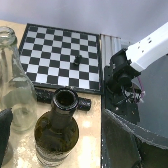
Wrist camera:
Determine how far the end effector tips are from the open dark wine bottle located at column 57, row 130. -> 7.0 cm in a straight line.
